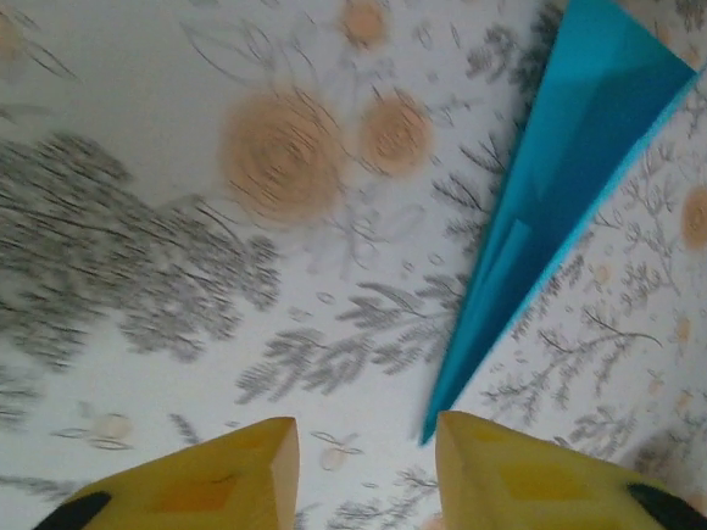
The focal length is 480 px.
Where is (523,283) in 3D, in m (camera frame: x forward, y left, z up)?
(0.198, -0.071, -0.008)

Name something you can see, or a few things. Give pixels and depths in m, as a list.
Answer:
- paper plane (571, 196): 0.201 m

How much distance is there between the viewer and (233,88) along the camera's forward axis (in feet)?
0.451

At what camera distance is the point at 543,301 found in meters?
0.215

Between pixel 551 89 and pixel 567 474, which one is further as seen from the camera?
pixel 551 89

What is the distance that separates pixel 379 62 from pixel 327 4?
0.025 meters

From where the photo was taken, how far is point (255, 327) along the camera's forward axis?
149 millimetres

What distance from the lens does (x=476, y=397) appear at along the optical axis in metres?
0.200

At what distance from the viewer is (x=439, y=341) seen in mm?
187

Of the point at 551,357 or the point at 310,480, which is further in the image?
the point at 551,357

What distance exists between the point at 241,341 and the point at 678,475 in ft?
1.009

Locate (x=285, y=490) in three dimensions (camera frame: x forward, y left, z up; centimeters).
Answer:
(8.4, 1.2, -4.0)

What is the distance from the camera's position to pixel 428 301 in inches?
7.15

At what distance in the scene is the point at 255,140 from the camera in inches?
5.61

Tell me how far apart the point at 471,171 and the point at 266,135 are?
8.4cm

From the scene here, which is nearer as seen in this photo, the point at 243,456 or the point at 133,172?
the point at 243,456

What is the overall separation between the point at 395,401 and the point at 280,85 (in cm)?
11.8

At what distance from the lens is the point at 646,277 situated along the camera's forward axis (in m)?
0.257
